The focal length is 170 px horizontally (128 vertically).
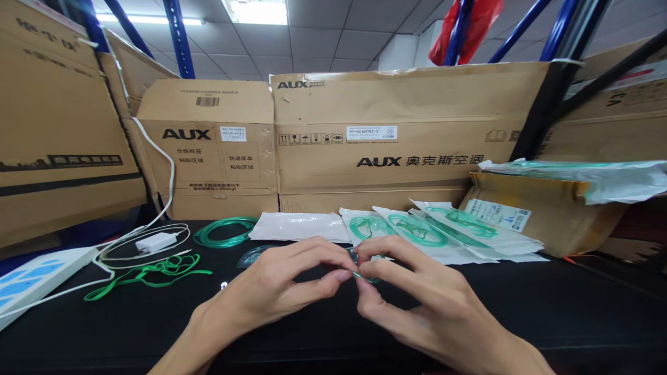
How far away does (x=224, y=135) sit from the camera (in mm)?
423

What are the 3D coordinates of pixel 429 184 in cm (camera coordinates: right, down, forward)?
(30.0, -1.2, 57.6)

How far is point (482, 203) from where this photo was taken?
53.5 cm

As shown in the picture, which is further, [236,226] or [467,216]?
[467,216]

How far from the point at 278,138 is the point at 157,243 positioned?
1.457ft

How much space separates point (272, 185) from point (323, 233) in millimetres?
244

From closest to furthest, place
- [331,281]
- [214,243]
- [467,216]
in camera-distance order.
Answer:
[331,281] < [214,243] < [467,216]

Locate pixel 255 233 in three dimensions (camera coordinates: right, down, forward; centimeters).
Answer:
(-19.8, 15.2, 39.7)

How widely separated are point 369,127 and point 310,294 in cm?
50.1

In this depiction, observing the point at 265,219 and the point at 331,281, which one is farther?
the point at 265,219

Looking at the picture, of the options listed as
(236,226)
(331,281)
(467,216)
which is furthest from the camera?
(467,216)

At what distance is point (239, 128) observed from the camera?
42.5 centimetres

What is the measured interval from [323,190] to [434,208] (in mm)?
360

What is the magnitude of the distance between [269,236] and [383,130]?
48.1 cm

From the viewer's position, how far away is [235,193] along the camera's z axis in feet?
1.589

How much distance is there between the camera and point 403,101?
1.588 feet

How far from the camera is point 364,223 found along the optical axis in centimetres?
50.4

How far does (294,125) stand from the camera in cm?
45.8

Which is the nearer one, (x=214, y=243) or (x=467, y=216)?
(x=214, y=243)

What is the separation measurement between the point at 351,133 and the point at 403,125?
148mm

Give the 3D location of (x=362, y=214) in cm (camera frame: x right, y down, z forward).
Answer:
(9.0, 11.4, 55.6)

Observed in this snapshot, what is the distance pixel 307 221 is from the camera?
0.503 metres

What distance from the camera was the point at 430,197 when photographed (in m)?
0.601
